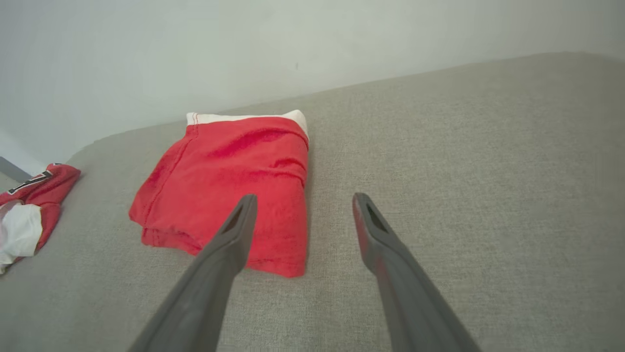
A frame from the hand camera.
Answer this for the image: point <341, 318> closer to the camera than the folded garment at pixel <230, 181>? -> Yes
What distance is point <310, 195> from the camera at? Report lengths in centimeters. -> 24.6 centimeters
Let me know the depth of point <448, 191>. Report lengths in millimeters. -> 211 millimeters
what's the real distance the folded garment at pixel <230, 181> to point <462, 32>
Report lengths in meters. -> 0.503 meters
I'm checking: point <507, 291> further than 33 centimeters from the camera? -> No
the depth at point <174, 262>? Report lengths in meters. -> 0.244 meters
